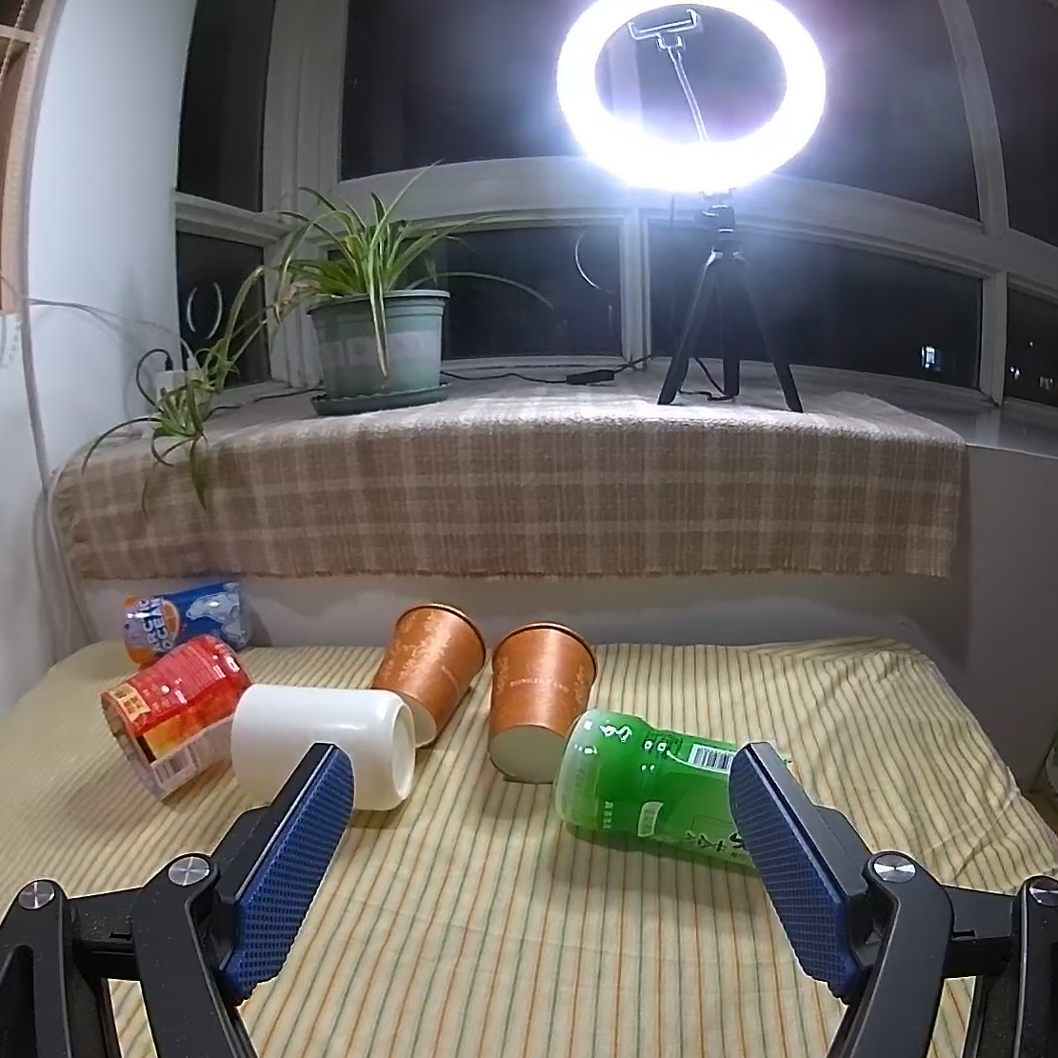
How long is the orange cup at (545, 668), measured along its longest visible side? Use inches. about 4.0 inches
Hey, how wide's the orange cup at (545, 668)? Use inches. about 2.3 inches
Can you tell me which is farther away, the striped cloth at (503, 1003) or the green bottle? the green bottle
